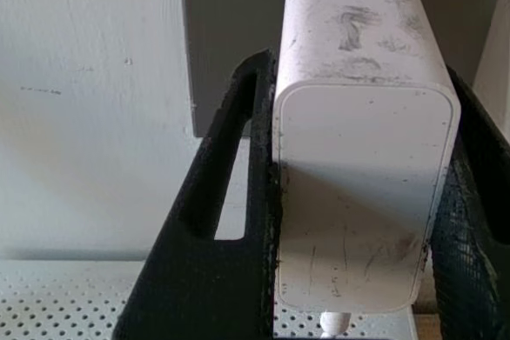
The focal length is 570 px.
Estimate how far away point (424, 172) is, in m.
0.10
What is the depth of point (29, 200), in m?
0.22
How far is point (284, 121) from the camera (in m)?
0.10
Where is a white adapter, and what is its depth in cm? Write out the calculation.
Pixel: (367, 100)
Opposite edges: (273, 136), (451, 146)
Size in pixels = √((451 − 273)² + (146 − 136)²) = 178 px
Actual size ≈ 3.0 cm
Depth = focal length × actual size / size in pixels = 570 × 3.0 / 178 = 9.6 cm
